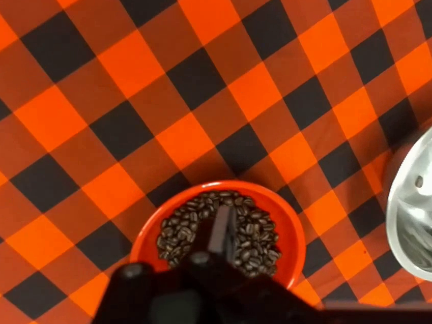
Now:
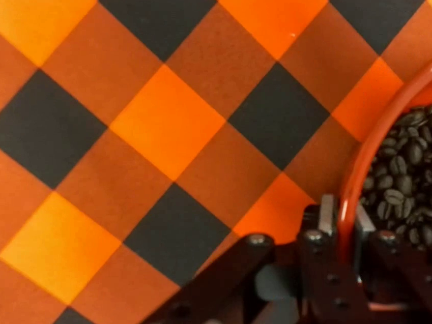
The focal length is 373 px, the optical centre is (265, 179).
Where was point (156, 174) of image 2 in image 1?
[102, 217]
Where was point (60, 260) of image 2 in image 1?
[39, 250]
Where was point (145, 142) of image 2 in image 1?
[100, 201]
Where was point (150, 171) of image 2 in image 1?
[99, 215]
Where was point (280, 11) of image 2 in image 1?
[189, 151]
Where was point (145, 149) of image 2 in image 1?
[99, 204]
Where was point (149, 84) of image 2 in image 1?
[109, 174]
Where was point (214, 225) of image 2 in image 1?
[128, 246]
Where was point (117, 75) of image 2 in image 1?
[93, 167]
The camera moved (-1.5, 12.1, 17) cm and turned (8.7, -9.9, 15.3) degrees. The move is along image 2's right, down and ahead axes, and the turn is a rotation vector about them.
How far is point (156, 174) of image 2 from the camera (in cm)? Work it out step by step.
Same point in image 1: (102, 217)
Lens distortion: small
Without the rotation = (102, 217) rotated by (-8.7, 9.9, -15.3) degrees = (192, 304)
Parallax in y = 304 - 174 = 130 px
Pixels from centre = 304 - 179 = 125 px
Depth = (focal length * move down - pixels from centre * move ahead) / parallax = (373 * 12.1 - 125 * 17) / 130 = (4513.3 - 2125) / 130 = 2388.3 / 130 = 18.4 cm
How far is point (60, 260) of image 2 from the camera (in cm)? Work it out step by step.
Same point in image 1: (39, 250)
Lens distortion: small
Without the rotation = (39, 250) rotated by (-8.7, 9.9, -15.3) degrees = (142, 350)
Parallax in y = 350 - 260 = 90 px
Pixels from centre = 350 - 179 = 171 px
Depth = (focal length * move down - pixels from centre * move ahead) / parallax = (373 * 12.1 - 171 * 17) / 90 = (4513.3 - 2907) / 90 = 1606.3 / 90 = 17.8 cm
